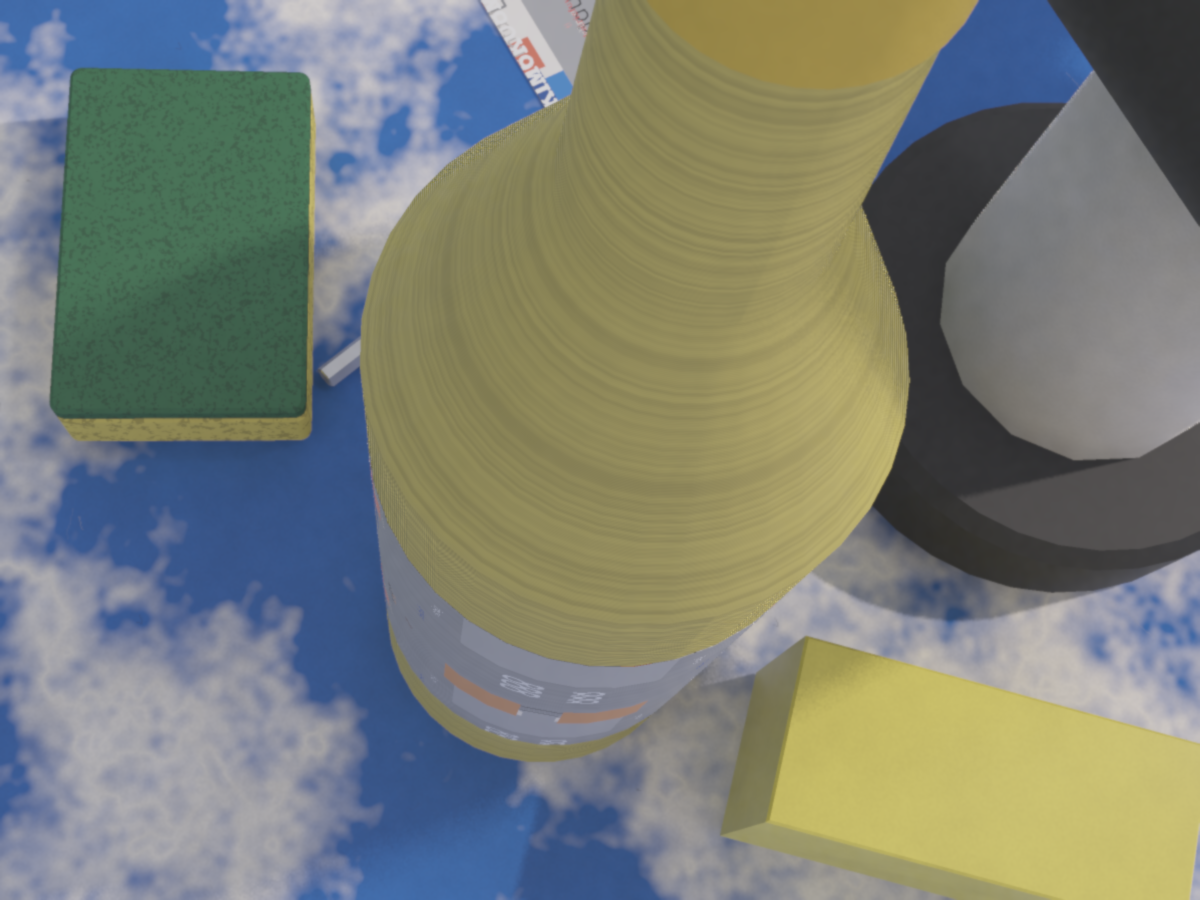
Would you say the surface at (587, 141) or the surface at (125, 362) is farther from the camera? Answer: the surface at (125, 362)
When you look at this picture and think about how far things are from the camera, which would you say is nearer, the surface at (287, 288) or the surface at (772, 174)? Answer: the surface at (772, 174)
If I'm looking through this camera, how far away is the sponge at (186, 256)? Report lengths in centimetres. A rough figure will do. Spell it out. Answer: thirty-eight centimetres
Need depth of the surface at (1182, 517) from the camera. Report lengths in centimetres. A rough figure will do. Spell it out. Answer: thirty-eight centimetres
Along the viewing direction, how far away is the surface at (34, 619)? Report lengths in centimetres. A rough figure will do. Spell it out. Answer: thirty-eight centimetres
